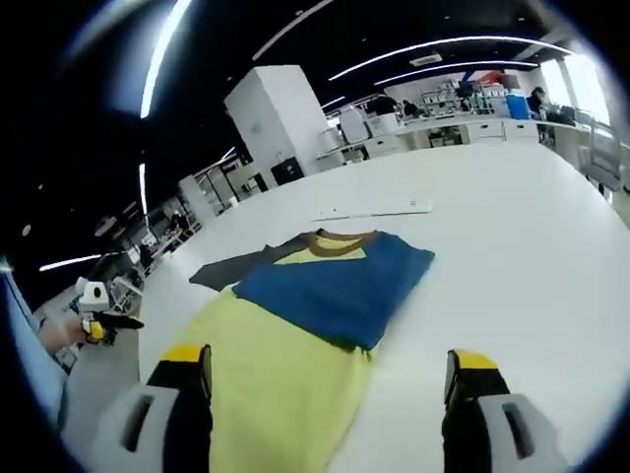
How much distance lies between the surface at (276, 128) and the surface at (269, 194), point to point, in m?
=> 1.753 meters.
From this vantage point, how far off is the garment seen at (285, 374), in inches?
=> 7.2 inches.
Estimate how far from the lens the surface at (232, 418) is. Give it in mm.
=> 149 millimeters.
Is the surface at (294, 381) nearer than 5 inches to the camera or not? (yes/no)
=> No.
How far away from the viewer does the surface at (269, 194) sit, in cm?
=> 127.2 centimeters.
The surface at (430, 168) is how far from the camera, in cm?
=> 51.6 centimeters.
